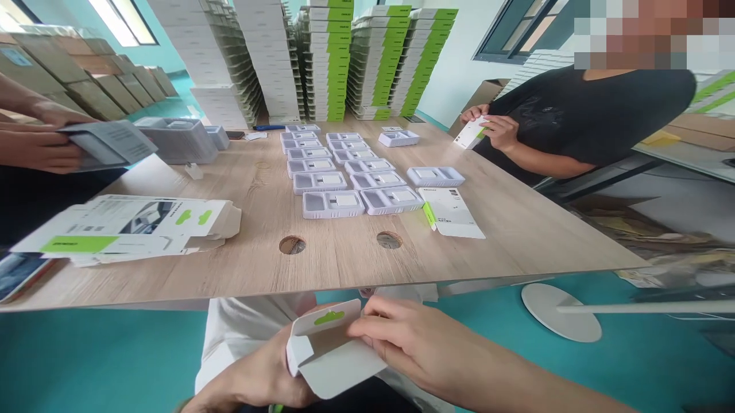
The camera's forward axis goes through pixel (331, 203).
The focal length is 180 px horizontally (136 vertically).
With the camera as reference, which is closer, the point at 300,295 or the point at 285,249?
the point at 285,249

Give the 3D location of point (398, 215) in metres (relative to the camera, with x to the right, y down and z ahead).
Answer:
(0.162, 0.039, 0.429)

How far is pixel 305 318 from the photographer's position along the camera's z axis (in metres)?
0.188

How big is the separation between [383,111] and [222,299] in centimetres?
118.5

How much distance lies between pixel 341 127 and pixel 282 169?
48.5cm

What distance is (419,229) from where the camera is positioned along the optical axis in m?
0.403

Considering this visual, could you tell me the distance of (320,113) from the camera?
86.5 cm

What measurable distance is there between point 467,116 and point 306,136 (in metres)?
0.635

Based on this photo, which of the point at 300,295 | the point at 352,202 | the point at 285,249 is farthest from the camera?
the point at 300,295

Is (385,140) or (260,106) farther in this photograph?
(260,106)

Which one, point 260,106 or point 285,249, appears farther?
point 260,106

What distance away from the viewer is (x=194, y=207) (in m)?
0.307

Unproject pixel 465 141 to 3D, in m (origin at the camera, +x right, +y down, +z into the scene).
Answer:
(0.546, -0.336, 0.721)

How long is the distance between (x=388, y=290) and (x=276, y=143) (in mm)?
794

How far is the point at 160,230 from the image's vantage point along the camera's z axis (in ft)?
0.904

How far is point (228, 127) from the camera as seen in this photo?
0.769 meters

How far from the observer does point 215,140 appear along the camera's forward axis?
59.2cm

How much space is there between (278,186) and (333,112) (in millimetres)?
663

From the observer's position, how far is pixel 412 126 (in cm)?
92.7

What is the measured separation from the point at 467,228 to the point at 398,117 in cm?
97.3

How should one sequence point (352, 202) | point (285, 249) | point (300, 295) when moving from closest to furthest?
point (285, 249), point (352, 202), point (300, 295)

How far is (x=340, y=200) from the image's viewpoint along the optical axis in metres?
0.431

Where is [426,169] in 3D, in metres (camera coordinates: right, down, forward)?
(0.295, -0.142, 0.550)
